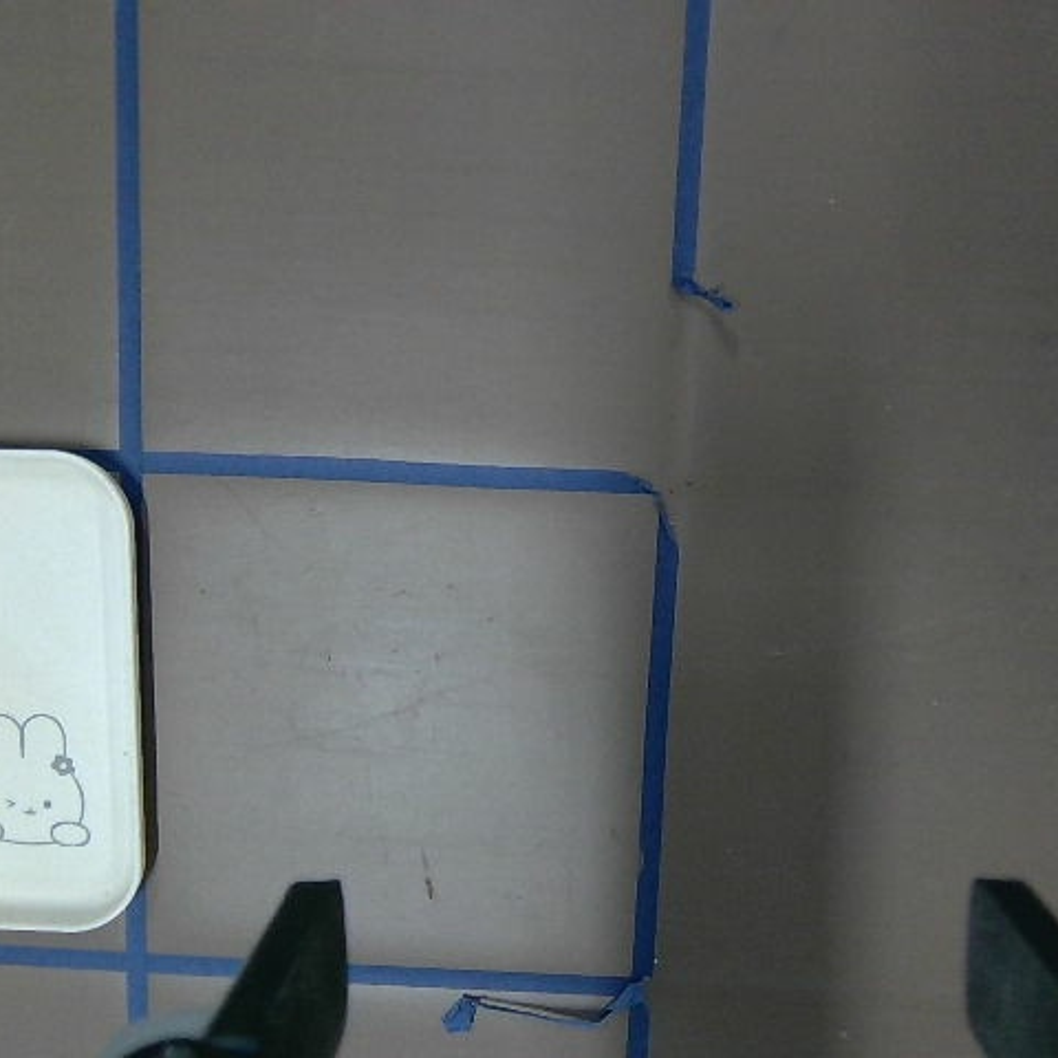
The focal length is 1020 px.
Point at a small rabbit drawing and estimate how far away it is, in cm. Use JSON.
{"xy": [25, 792], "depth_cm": 47.4}
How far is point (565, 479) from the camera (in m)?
0.453
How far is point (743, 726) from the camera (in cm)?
46.8
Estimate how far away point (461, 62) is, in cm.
43.1
